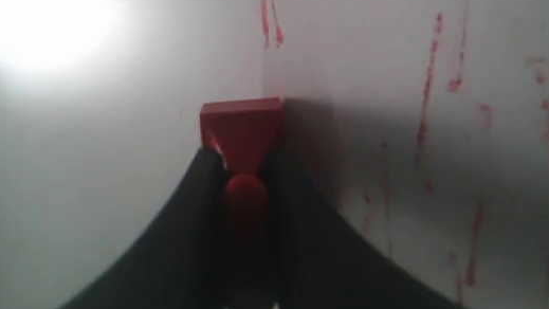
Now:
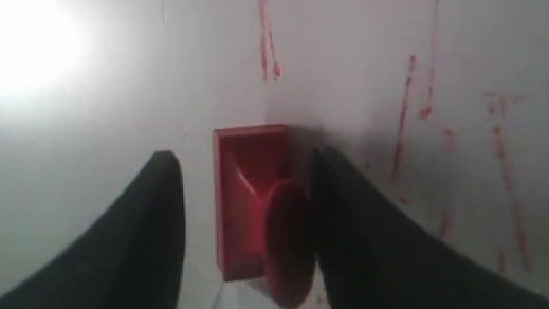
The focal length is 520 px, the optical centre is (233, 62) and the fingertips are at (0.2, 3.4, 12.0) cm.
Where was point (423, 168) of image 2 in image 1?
[453, 151]
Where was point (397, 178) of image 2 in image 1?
[421, 162]
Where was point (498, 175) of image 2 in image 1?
[548, 160]
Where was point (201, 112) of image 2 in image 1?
[198, 84]
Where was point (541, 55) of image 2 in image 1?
out of view
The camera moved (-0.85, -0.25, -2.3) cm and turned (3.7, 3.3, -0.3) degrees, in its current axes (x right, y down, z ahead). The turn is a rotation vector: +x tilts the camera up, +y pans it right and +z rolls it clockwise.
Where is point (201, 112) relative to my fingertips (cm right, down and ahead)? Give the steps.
Match in image 1: (198, 84)
Lens distortion: small
Without the rotation = (198, 84) rotated by (-3.7, -3.3, 0.3) degrees = (167, 118)
Parallax in x = 167 - 201 = -34 px
Pixels from centre = 167 - 233 = -66 px
Depth = (focal length × move right - pixels from centre × move ahead) / parallax = (520 × (-0.85) - (-66) × (-2.3)) / (-34) = (-442 - 151.8) / (-34) = -593.8 / (-34) = 17.5 cm
Right of the camera = (x - centre x) × depth / focal length = (201 - 233) × 17.5 / 520 = -1.1 cm
Down from the camera = (y - centre y) × depth / focal length = (112 - 62) × 17.5 / 520 = 1.7 cm
Offset = (right, down, depth) - fingertips = (-1.1, 1.7, 17.5) - (0.2, 3.4, 12.0) = (-1.3, -1.7, 5.5) cm
Is that point where the fingertips would close? no
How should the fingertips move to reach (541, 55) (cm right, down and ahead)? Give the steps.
Match in image 1: out of view, so can't triangulate
Depth ≈ 10.8 cm
Right of the camera = (x - centre x) × depth / focal length = (541 - 233) × 10.8 / 520 = 6.4 cm
Down from the camera = (y - centre y) × depth / focal length = (55 - 62) × 10.8 / 520 = -0.1 cm
Offset = (right, down, depth) - fingertips = (6.4, -0.1, 10.8) - (0.2, 3.4, 12.0) = (6.2, -3.5, -1.2) cm
Is that point where the fingertips would close? no
